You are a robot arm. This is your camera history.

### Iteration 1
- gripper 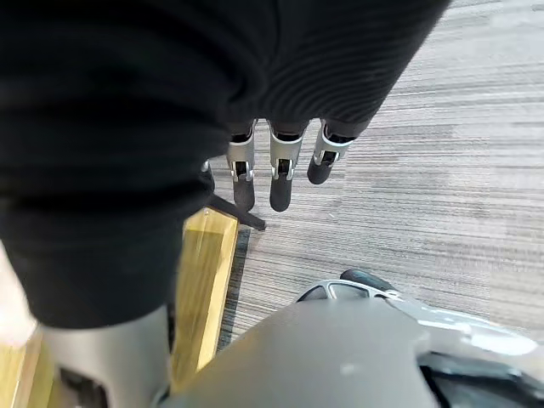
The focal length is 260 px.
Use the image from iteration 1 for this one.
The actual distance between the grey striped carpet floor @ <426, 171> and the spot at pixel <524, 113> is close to 19.0 cm.

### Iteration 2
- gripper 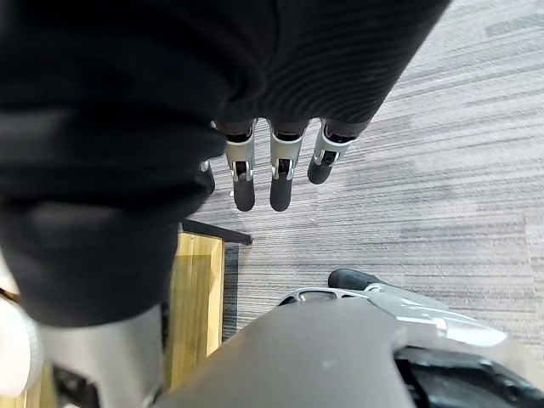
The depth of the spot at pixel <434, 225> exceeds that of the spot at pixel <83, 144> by 44.3 cm.
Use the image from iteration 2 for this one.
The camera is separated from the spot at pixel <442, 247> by 47.0 cm.
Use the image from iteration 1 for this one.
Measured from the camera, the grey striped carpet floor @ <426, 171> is 51.3 cm away.
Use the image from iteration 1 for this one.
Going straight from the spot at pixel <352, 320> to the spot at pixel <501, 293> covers 49.1 cm.
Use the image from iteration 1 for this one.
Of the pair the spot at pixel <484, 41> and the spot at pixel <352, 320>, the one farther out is the spot at pixel <484, 41>.
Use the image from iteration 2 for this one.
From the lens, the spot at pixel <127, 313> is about 5.1 cm away.
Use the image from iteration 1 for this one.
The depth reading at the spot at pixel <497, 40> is 50.4 cm.
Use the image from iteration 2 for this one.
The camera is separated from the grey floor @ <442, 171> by 48.8 cm.
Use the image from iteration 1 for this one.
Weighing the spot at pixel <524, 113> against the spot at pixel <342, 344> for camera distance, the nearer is the spot at pixel <342, 344>.
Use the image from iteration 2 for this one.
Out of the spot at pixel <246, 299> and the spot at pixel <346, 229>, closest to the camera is the spot at pixel <346, 229>.
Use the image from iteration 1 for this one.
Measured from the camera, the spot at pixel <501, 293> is 42.7 cm away.
